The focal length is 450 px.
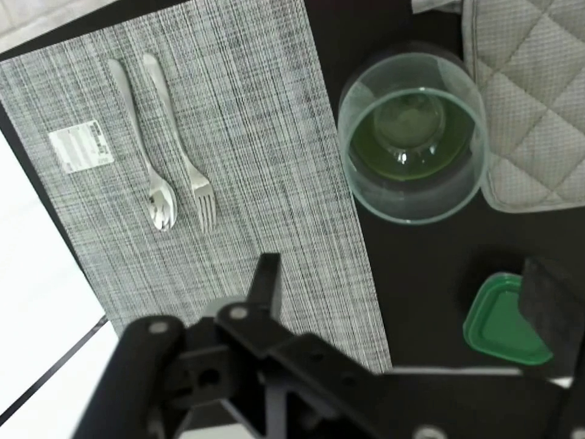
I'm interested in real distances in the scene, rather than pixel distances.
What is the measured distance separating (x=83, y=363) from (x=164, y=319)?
1098mm

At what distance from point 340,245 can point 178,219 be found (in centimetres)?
17.6

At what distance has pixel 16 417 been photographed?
2.910 feet

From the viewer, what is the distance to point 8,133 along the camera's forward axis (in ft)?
1.609

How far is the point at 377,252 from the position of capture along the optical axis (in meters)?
0.456

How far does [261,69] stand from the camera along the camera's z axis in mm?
408

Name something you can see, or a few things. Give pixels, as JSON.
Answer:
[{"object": "glass", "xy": [412, 122]}]

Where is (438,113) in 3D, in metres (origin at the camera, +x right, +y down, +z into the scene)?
(0.109, -0.079, 0.328)

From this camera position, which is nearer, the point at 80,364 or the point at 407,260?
the point at 407,260

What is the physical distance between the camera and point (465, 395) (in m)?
0.088

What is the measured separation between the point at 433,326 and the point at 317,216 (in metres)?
0.175

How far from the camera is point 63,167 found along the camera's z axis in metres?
0.492

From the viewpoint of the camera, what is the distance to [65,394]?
0.985 meters

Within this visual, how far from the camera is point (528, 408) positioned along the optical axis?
0.083m

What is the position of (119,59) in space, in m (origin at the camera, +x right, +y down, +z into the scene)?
(-0.163, -0.152, 0.432)

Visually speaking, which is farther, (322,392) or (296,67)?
(296,67)

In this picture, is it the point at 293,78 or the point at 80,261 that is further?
the point at 80,261

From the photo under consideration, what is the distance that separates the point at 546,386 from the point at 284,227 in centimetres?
38.3
